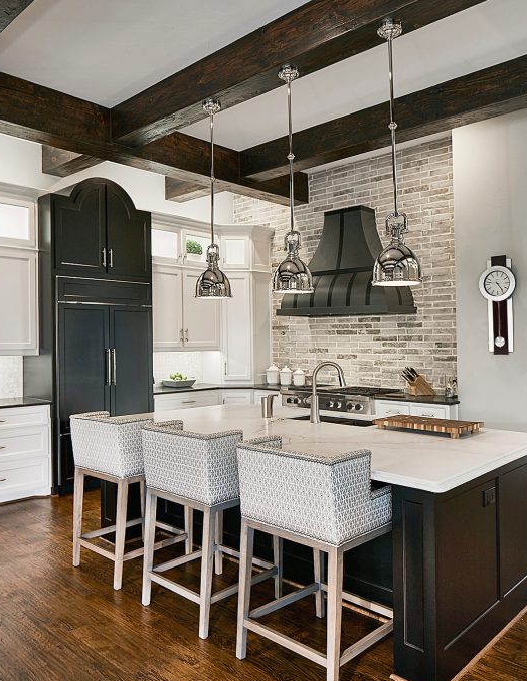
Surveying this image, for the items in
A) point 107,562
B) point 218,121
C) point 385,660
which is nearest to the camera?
point 385,660

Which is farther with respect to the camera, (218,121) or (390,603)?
(218,121)

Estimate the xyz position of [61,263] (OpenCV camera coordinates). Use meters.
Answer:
(-1.85, -0.70, 5.38)

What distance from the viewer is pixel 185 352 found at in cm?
687

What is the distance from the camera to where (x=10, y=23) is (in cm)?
287

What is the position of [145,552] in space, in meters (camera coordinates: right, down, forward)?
(-0.63, 1.14, 3.10)

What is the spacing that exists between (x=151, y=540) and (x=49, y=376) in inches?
107

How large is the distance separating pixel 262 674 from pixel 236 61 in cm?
313

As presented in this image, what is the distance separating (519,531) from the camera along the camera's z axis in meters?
2.83

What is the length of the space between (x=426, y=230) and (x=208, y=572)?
403 cm

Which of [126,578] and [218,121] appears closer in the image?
[126,578]

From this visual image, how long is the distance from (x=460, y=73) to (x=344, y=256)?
2265 millimetres

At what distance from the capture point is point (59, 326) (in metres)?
5.32

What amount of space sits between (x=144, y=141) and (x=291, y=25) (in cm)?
163

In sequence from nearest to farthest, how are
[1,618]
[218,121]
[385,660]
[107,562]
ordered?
[385,660]
[1,618]
[107,562]
[218,121]

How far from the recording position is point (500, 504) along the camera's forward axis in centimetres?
266

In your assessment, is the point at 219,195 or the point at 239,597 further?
the point at 219,195

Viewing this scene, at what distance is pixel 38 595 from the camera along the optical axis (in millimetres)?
3221

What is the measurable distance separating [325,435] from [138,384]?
3.17m

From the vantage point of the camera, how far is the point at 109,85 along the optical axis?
3.89 meters

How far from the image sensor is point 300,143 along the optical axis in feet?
16.1

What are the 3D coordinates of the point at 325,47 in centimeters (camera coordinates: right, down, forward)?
(34, -158, 315)

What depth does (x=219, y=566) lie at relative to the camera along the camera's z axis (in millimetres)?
3444
